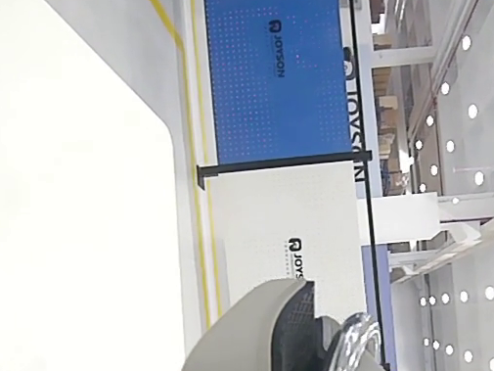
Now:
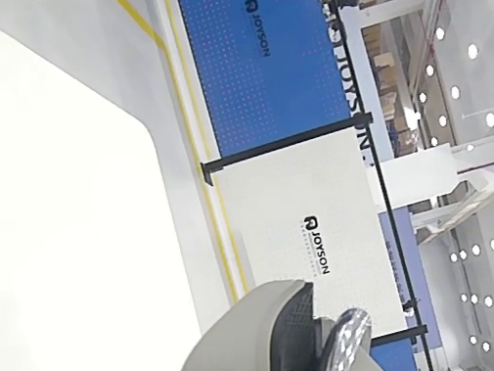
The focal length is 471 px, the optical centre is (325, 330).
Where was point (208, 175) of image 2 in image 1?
[202, 179]
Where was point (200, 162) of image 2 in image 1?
[196, 165]
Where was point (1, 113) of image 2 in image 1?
[46, 94]
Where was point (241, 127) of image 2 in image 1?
[243, 139]
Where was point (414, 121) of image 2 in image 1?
[407, 165]
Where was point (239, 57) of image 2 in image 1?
[253, 72]
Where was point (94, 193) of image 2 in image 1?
[114, 186]
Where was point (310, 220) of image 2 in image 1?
[294, 242]
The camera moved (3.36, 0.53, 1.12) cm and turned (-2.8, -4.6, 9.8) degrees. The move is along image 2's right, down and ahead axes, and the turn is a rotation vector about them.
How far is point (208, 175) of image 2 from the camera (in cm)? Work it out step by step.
In image 1: (202, 179)
Lens distortion: small
With the camera's turn undone = (202, 179) rotated by (2.8, 4.6, -9.8) degrees = (214, 177)
Parallax in x = 214 - 208 = 6 px, too small to triangulate
Depth by eye ≈ 328.5 cm
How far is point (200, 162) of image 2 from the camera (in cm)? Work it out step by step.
In image 1: (196, 165)
Lens distortion: small
With the camera's turn undone = (196, 165) rotated by (2.8, 4.6, -9.8) degrees = (206, 164)
Parallax in x = 206 - 200 = 6 px, too small to triangulate
Depth by eye ≈ 318.2 cm
